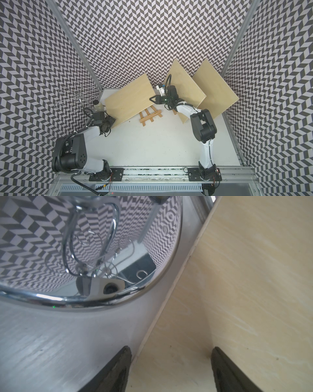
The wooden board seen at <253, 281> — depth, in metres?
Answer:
Roughly 0.117m.
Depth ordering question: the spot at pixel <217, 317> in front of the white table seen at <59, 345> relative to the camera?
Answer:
No.
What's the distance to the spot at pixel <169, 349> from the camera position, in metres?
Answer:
Roughly 0.095m.
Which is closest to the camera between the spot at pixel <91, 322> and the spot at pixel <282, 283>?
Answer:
The spot at pixel <91, 322>.
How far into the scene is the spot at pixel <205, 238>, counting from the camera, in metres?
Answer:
Roughly 0.115m.
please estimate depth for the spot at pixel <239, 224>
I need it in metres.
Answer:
Roughly 0.122m.
